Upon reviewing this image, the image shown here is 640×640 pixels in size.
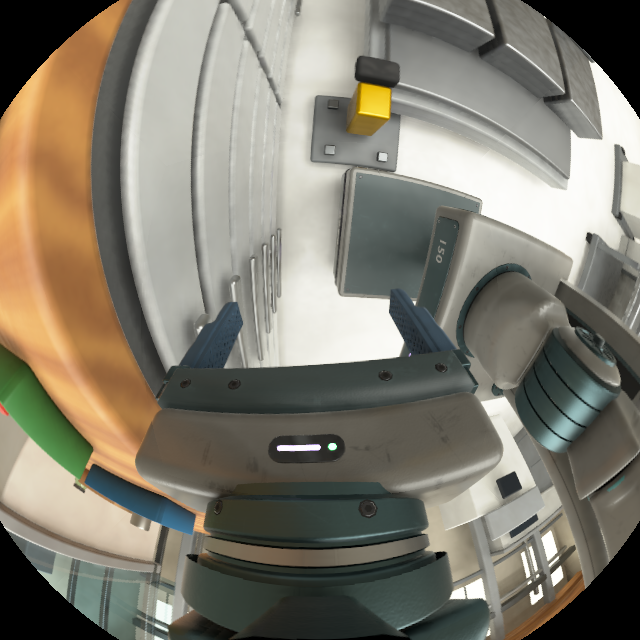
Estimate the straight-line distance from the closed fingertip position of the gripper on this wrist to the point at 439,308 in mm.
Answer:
201

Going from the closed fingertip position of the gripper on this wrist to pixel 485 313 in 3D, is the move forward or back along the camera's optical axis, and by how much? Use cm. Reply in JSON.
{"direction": "forward", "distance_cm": 6.6}

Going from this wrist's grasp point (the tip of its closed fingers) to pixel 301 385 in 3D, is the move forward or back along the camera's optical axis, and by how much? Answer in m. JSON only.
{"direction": "back", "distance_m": 0.094}

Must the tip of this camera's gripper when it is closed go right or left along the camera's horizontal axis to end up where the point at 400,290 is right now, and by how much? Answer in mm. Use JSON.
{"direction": "right", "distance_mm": 61}

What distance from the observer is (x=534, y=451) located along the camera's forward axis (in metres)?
1.81

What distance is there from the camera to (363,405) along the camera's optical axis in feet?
0.20

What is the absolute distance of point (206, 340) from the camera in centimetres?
11.7

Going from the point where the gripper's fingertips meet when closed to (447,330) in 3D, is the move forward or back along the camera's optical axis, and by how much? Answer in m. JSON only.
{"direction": "forward", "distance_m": 0.118}

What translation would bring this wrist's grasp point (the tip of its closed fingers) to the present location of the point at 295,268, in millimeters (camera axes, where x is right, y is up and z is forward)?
(-103, 215, 809)

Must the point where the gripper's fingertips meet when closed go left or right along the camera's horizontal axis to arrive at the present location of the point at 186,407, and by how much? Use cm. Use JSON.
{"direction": "left", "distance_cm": 4.0}

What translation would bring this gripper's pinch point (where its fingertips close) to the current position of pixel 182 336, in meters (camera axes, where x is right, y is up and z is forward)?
(-0.149, -0.028, 0.058)

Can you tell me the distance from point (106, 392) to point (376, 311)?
1.08 metres

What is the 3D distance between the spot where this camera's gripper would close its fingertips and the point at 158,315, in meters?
0.15

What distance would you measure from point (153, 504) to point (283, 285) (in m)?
0.93

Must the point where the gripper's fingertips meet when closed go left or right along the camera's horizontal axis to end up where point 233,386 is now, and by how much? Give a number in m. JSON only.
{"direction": "left", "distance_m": 0.025}

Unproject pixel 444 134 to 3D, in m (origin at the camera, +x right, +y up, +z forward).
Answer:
(0.534, 0.795, 0.641)

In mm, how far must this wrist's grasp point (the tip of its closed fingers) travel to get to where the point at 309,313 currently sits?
930

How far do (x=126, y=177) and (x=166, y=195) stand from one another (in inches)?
2.10

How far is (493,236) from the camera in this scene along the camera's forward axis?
8.30 inches

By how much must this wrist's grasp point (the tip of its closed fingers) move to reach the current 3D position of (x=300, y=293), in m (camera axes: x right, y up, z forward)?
(-0.085, 0.112, 0.872)
